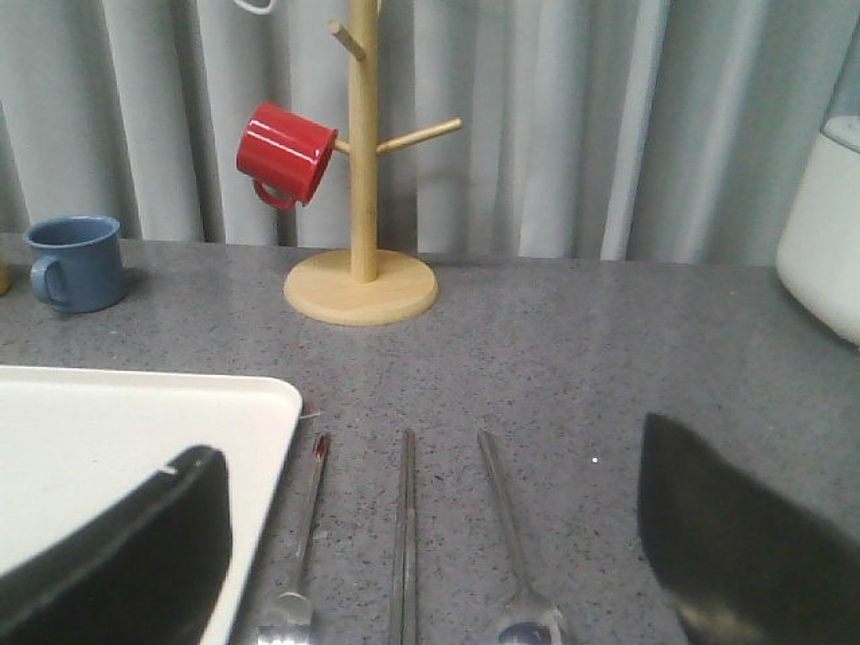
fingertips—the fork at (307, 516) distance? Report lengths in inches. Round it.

roughly 12 inches

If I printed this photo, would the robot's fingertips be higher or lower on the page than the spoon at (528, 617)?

higher

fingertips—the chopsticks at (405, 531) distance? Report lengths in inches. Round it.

roughly 11 inches

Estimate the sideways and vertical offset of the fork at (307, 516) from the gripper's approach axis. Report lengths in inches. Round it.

3 inches left, 7 inches down

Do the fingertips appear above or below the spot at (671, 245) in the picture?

below

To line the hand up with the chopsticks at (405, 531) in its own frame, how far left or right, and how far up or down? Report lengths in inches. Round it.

1 inch left, then 7 inches down

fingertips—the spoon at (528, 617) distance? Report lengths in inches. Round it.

roughly 10 inches

